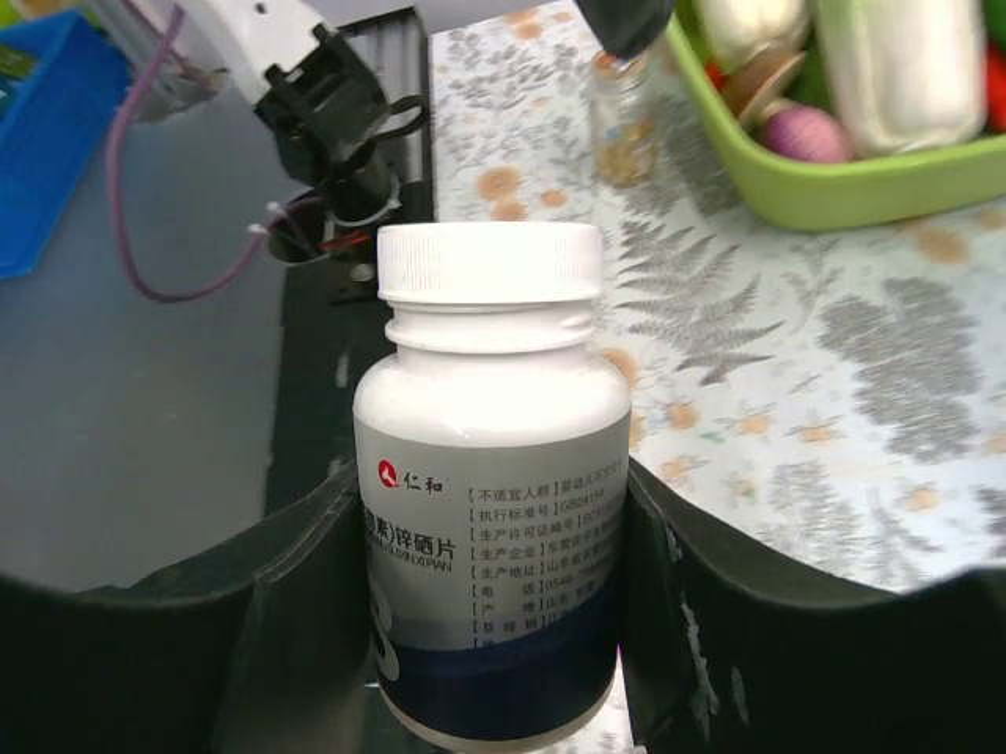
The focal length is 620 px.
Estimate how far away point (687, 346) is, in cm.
41.2
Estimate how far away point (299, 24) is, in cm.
40.7
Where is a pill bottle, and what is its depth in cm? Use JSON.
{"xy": [494, 420], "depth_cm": 9.3}
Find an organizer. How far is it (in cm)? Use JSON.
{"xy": [54, 126], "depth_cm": 65.4}
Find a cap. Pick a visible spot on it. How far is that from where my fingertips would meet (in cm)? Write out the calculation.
Where the fingertips would meet: at (497, 463), depth ≈ 14.9 cm
Cap: at (437, 263), depth ≈ 9.3 cm
Forward = object depth - fingertip depth = 9.3 - 14.9 = -5.6 cm
Right of the fingertips ≈ -0.8 cm
Down from the fingertips ≈ -3.7 cm
Total distance = √(forward² + right² + down²) = √((-5.6)² + (-0.8)² + (-3.7)²) = 6.8 cm
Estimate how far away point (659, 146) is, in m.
0.51
